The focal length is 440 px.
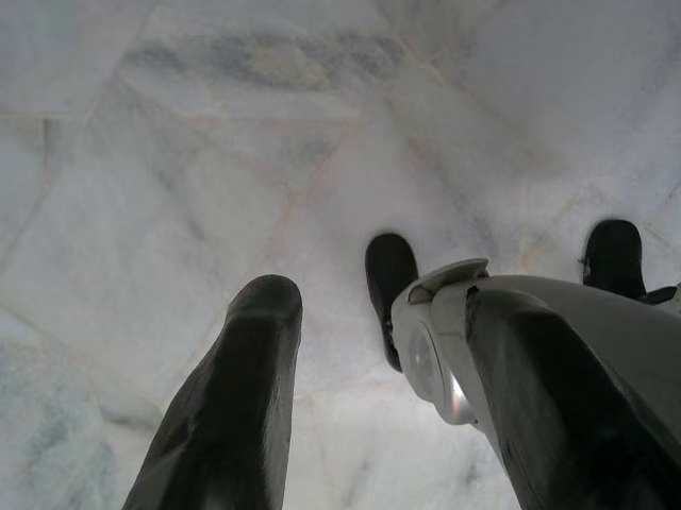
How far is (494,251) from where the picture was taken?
2.036ft

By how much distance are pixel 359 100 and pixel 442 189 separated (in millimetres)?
172

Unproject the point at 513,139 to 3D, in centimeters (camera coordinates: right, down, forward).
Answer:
(23.7, -15.9, 60.6)

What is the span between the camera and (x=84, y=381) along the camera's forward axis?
0.661m

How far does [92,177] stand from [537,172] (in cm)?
64.5

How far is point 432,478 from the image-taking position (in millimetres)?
655

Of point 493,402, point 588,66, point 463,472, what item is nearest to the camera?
point 493,402

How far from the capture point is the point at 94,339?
0.655m

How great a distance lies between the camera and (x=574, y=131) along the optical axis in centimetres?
60.2

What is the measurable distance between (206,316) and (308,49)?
0.411 meters

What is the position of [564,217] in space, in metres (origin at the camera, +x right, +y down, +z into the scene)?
(0.312, -0.051, 0.613)

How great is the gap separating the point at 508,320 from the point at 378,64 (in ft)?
1.937

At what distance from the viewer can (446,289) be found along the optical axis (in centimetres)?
28.8

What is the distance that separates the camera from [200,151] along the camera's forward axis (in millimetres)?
623

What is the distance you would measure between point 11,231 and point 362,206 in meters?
0.529

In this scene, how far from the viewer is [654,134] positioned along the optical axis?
23.59 inches

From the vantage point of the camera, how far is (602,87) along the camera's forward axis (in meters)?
0.595

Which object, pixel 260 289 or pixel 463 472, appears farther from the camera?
pixel 463 472

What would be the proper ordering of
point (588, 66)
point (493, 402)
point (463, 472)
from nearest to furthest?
1. point (493, 402)
2. point (588, 66)
3. point (463, 472)

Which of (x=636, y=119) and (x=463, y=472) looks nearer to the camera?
(x=636, y=119)

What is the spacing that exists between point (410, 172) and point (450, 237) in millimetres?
109

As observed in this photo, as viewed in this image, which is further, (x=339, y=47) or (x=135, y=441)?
(x=135, y=441)

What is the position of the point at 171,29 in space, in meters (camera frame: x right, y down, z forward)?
(-0.244, -0.317, 0.609)
